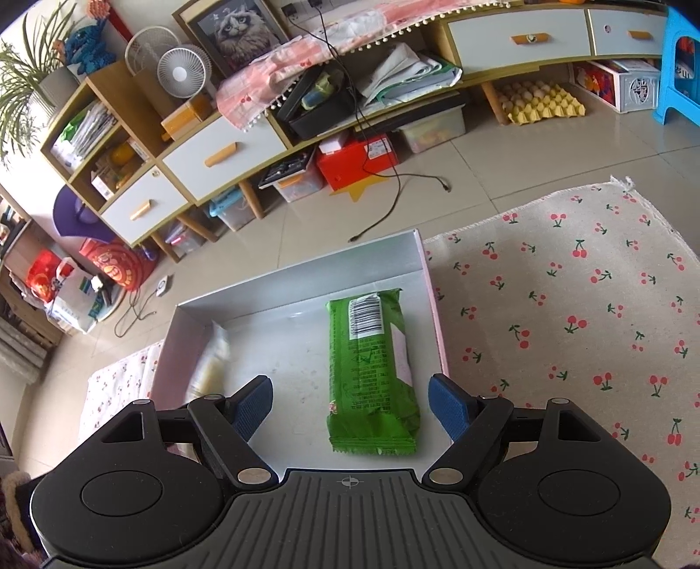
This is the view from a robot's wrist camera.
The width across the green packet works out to 4.6 centimeters.
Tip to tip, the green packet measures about 10.0 centimeters.
